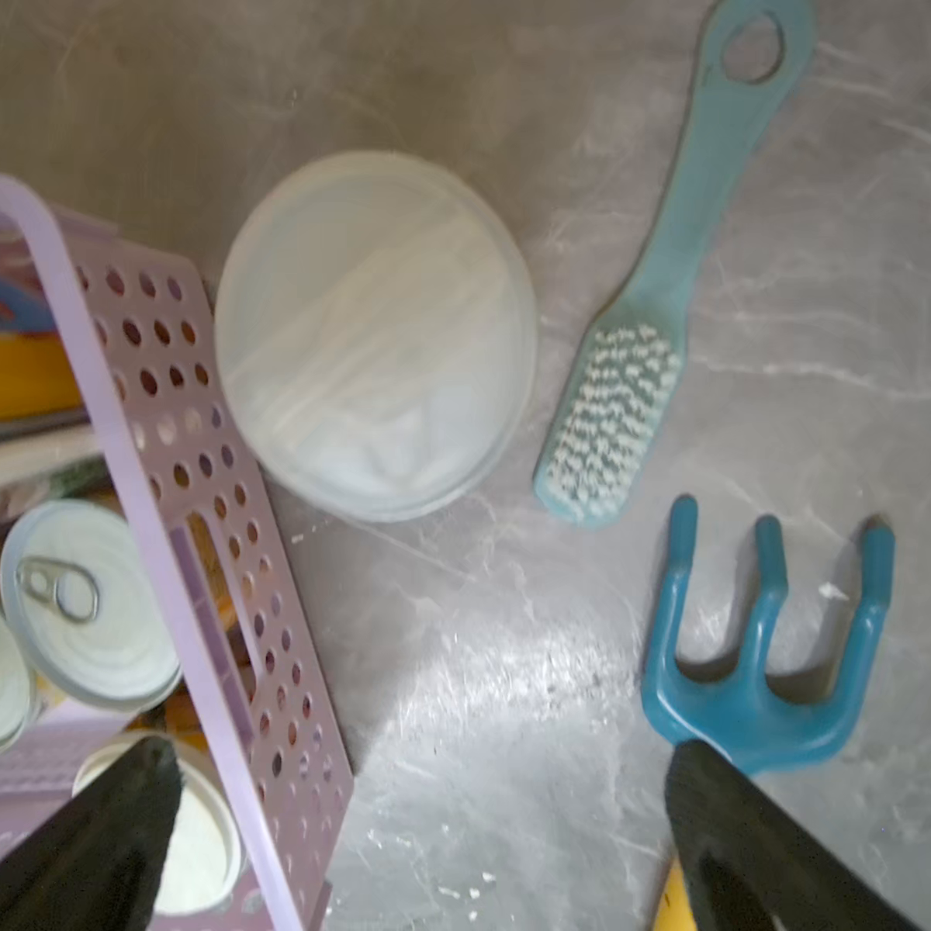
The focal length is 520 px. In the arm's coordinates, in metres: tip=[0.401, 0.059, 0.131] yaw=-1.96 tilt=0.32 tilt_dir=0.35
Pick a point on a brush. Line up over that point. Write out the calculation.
Brush: pixel (612, 420)
Where the gripper would land: (481, 526)
Offset right in the image ≈ 0.045 m
Offset up in the image ≈ 0.045 m
Image right, in the arm's axes = (cos(yaw), sin(yaw)) = (cos(-1.96), sin(-1.96)) = (-0.379, -0.925)
Image up, in the arm's axes = (-sin(yaw), cos(yaw)) = (0.925, -0.379)
Move = offset right × image right + offset up × image up = 0.045 × (-0.379, -0.925) + 0.045 × (0.925, -0.379) = (0.025, -0.059) m
Target = tip + move = (0.401, 0.059) + (0.025, -0.059) = (0.426, 0.000) m
Distance to move = √(0.025² + (-0.059)²) = 0.064 m
Lined up before the move (within 0.02 m)? 0.064 ≥ 0.02, so no
